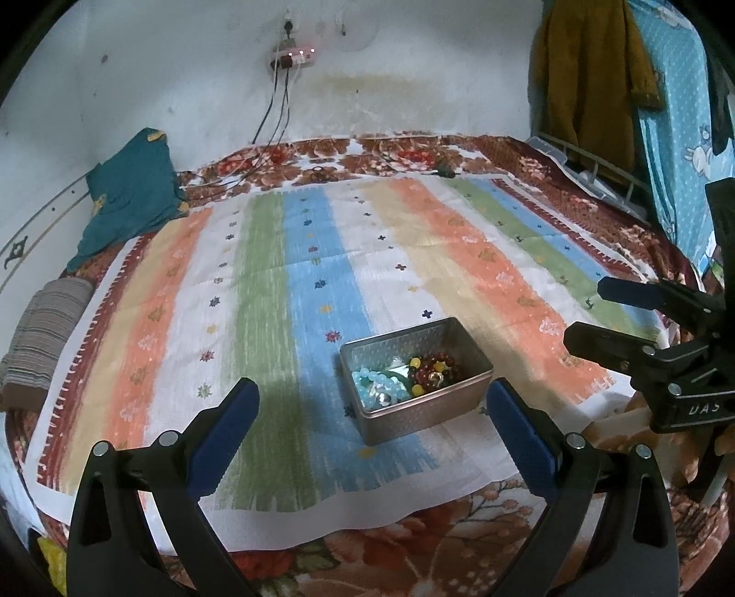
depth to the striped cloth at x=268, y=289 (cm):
45
